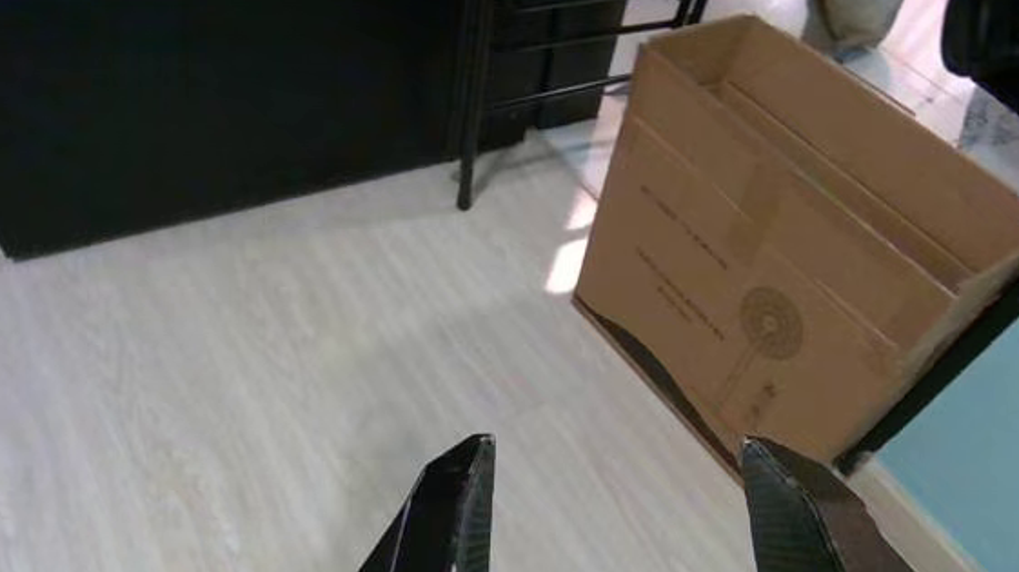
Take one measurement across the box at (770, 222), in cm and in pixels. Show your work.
True span ~ 39.2 cm
Endpoints: (649, 351), (886, 100)
Apparent span = sqrt((886 - 649)**2 + (351 - 100)**2) = 345 px
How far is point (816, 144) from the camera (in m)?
0.847
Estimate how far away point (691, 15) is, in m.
1.122
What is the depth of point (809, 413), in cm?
79.6
